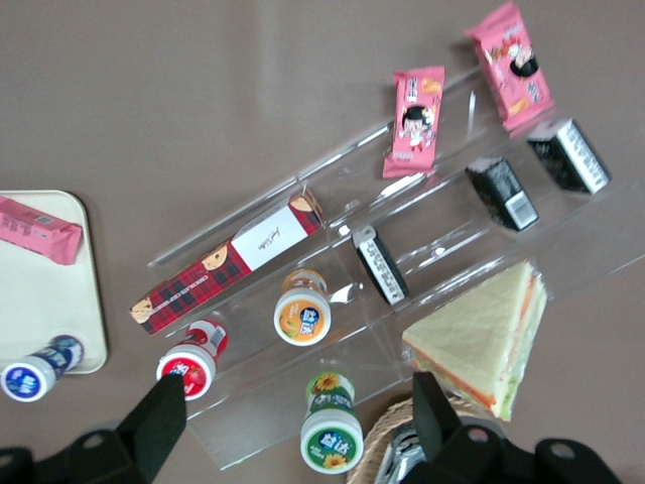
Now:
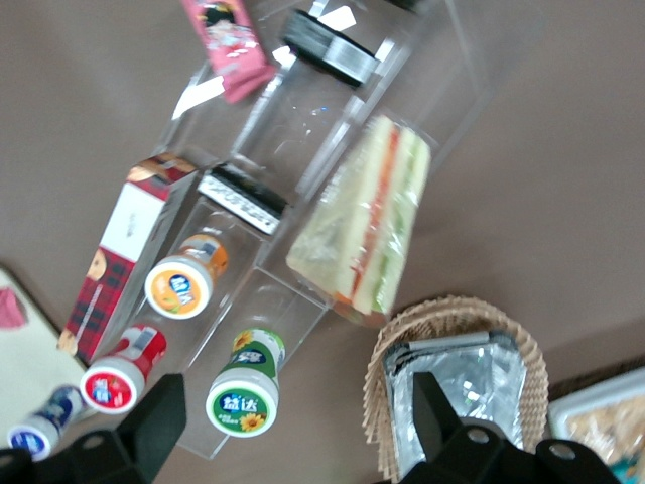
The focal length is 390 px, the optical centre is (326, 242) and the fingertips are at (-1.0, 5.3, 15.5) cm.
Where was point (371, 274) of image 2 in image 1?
[505, 387]
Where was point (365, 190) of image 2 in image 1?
[513, 318]
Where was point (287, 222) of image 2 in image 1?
[411, 303]
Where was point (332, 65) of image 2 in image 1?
[507, 208]
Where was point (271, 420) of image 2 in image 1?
[351, 466]
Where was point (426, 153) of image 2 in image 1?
[544, 302]
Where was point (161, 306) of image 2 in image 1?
[281, 326]
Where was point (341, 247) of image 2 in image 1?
[492, 358]
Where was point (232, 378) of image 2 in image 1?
[339, 419]
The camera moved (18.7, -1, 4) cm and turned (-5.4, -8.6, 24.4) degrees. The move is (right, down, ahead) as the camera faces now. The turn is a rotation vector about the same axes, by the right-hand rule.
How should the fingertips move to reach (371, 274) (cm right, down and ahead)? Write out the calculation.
Match in image 1: (505, 387)
Lens distortion: small
Corrected for the turn = (505, 387) rotated by (5.4, 8.6, -24.4) degrees = (616, 254)
Shift in x = 616 - 371 = 245 px
Pixels from centre = 616 - 326 = 290 px
Depth = (focal length * move right - pixels from centre * move ahead) / shift = (390 * 18.7 - 290 * 4) / 245 = (7293 - 1160) / 245 = 6133 / 245 = 25.0 cm
Right of the camera = (x - centre x) * depth / focal length = (371 - 326) * 25.0 / 390 = 2.9 cm
Down from the camera = (y - centre y) * depth / focal length = (274 - 242) * 25.0 / 390 = 2.1 cm
Offset = (right, down, depth) - fingertips = (2.9, 2.1, 25.0) - (-1.0, 5.3, 15.5) = (3.9, -3.2, 9.5) cm
If I closed now, would that point be between the fingertips? no
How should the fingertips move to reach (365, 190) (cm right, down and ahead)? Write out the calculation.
Match in image 1: (513, 318)
Lens distortion: small
Corrected for the turn = (513, 318) rotated by (5.4, 8.6, -24.4) degrees = (597, 183)
Shift in x = 597 - 365 = 232 px
Pixels from centre = 597 - 326 = 271 px
Depth = (focal length * move right - pixels from centre * move ahead) / shift = (390 * 18.7 - 271 * 4) / 232 = (7293 - 1084) / 232 = 6209 / 232 = 26.8 cm
Right of the camera = (x - centre x) * depth / focal length = (365 - 326) * 26.8 / 390 = 2.7 cm
Down from the camera = (y - centre y) * depth / focal length = (190 - 242) * 26.8 / 390 = -3.6 cm
Offset = (right, down, depth) - fingertips = (2.7, -3.6, 26.8) - (-1.0, 5.3, 15.5) = (3.7, -8.9, 11.3) cm
If I closed now, would that point be between the fingertips? no
